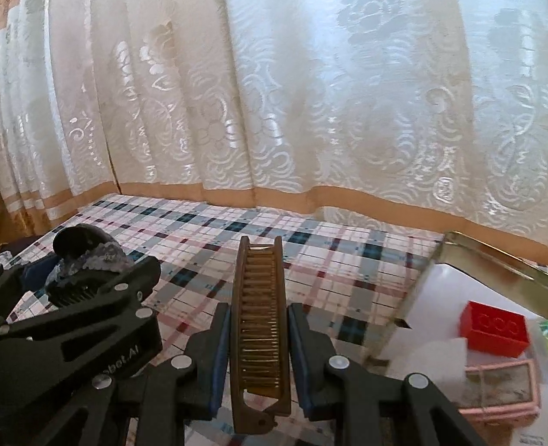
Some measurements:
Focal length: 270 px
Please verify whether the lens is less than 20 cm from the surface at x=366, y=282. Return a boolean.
false

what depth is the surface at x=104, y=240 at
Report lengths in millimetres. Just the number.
138

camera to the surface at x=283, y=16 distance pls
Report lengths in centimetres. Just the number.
24.0

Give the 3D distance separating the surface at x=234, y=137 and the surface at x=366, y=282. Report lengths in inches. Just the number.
9.4

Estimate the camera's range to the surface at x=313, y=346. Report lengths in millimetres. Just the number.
84

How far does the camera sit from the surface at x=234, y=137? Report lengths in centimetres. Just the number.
33.7

